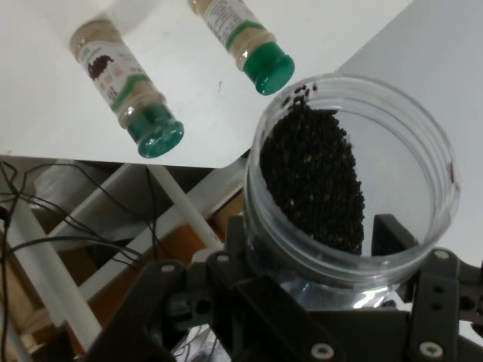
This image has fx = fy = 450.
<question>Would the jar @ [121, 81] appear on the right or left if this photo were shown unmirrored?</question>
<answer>left</answer>
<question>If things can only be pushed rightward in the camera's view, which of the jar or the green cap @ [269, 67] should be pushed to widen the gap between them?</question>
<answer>the green cap</answer>
